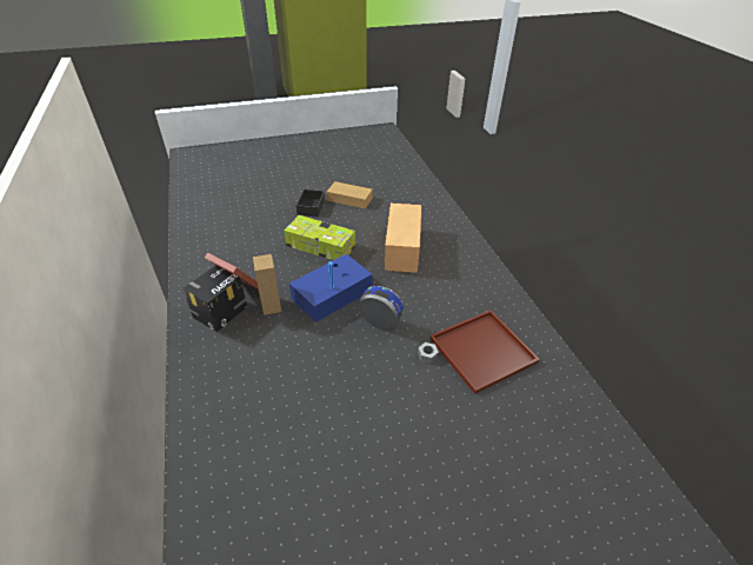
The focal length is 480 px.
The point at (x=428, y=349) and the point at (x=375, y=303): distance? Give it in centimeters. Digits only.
13.1
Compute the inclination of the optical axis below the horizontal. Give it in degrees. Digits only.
42
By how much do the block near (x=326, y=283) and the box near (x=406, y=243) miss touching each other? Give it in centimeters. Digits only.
6.3
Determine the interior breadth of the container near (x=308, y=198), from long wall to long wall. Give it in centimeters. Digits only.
5.2
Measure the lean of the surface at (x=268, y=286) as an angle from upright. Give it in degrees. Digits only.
0
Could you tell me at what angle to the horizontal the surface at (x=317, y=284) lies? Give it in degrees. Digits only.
0
